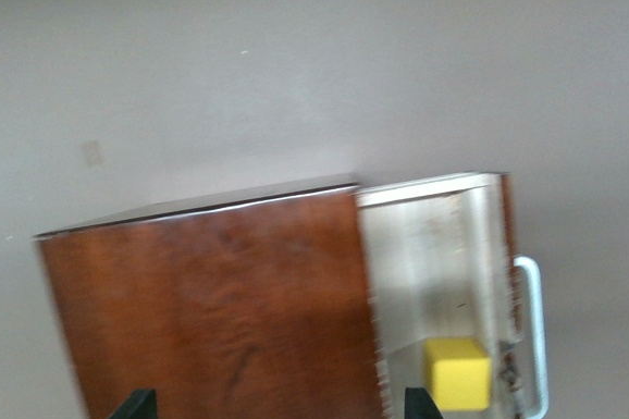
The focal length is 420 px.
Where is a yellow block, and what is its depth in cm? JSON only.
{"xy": [458, 365], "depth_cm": 37.1}
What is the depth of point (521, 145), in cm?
49.1
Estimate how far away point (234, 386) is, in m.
0.343
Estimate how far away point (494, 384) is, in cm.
38.1
